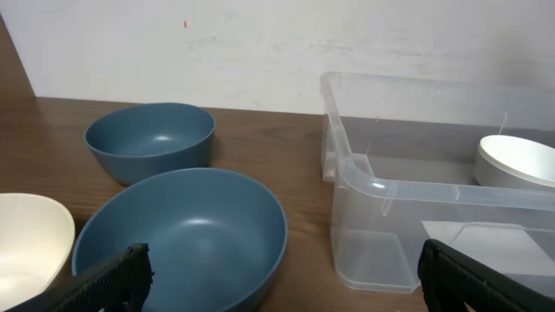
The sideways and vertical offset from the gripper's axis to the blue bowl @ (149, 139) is 21.5 cm left and 10.7 cm down.
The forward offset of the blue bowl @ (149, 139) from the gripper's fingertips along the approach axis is 35.6 cm.
